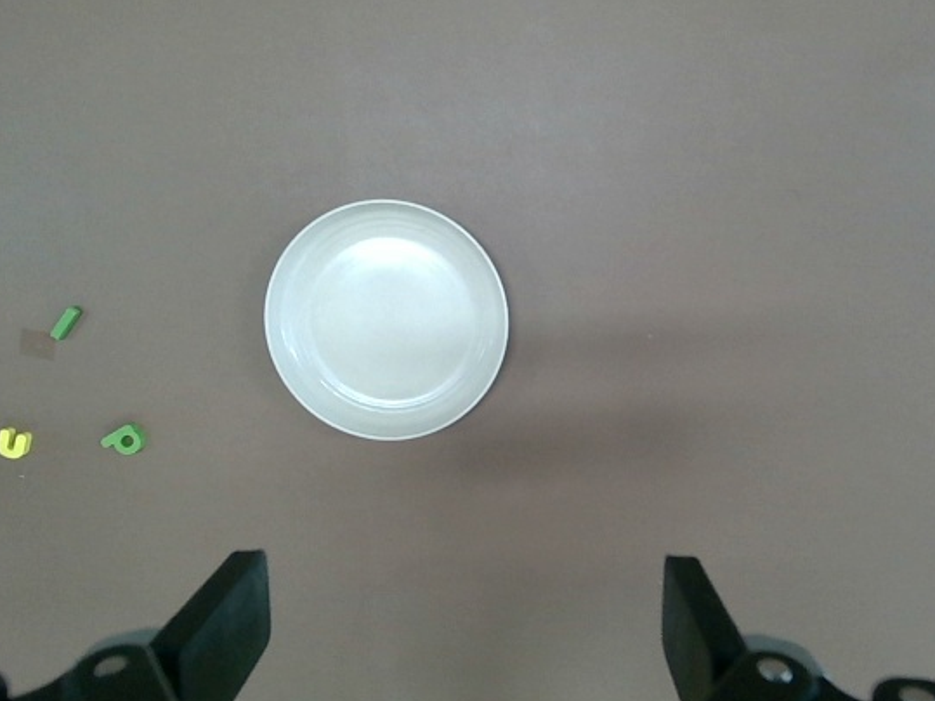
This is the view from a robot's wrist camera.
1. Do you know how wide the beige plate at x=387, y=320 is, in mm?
Approx. 200 millimeters
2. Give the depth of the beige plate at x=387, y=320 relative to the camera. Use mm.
Approx. 568 millimeters
